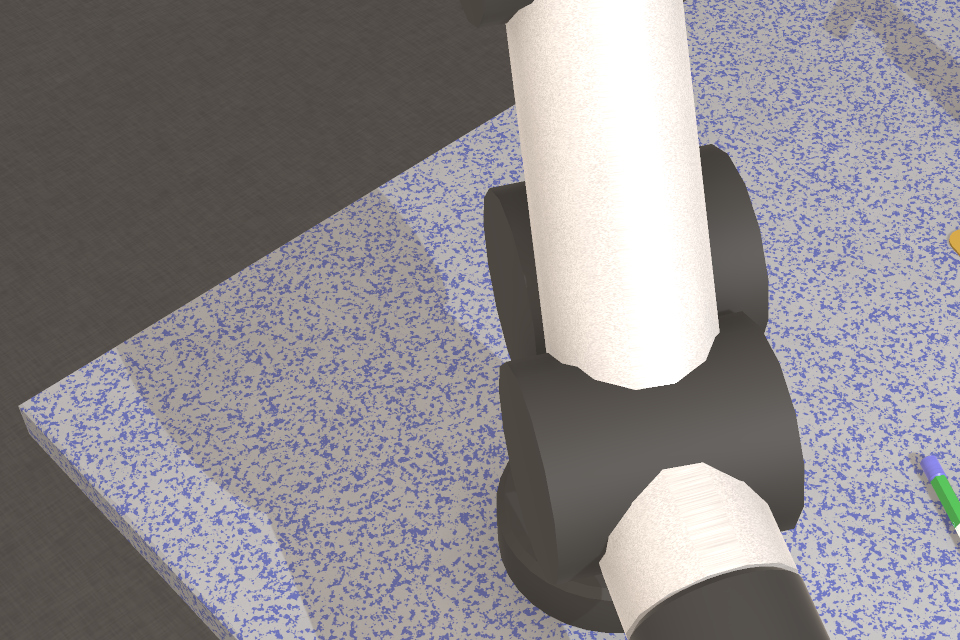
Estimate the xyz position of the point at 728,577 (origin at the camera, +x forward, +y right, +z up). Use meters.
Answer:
(0.532, 0.086, -0.089)

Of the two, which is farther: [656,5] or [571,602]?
[571,602]

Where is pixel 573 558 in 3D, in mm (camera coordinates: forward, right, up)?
(562, 34, -87)

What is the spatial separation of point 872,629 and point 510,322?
24.0 cm

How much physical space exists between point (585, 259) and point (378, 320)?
1.107 ft

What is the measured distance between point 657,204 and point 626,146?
0.024 metres

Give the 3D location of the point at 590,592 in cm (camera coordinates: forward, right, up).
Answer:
(71.0, 5.1, -12.5)

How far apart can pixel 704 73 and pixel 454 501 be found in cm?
38.6

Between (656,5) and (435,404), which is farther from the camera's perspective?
(435,404)

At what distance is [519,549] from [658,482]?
0.611ft

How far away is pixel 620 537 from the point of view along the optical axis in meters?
0.556

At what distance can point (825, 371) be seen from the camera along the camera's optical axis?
0.841 meters

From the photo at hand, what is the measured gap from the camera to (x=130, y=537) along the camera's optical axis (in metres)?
0.807

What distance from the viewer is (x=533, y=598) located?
0.737m

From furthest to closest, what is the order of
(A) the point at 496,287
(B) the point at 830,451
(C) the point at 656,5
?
(B) the point at 830,451 → (A) the point at 496,287 → (C) the point at 656,5

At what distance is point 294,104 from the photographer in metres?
2.367

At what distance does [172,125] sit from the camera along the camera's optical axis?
2345 mm

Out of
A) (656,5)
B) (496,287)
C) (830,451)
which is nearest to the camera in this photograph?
(656,5)

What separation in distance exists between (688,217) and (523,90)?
77 mm

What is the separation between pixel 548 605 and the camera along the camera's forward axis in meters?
0.730

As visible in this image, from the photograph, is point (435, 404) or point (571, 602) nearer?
point (571, 602)

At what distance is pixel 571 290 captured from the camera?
56.7 centimetres

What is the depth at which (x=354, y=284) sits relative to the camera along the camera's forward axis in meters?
0.905
